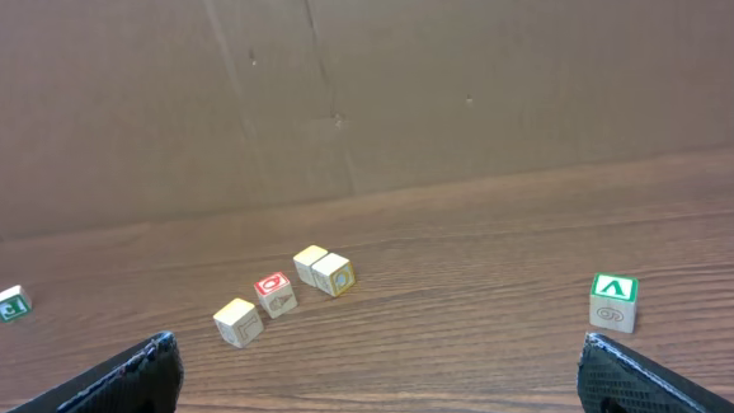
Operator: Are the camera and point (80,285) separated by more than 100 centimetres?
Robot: No
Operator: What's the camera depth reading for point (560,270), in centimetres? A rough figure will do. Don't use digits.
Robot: Thirty-nine centimetres
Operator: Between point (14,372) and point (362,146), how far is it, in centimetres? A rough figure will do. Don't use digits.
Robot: Forty-nine centimetres
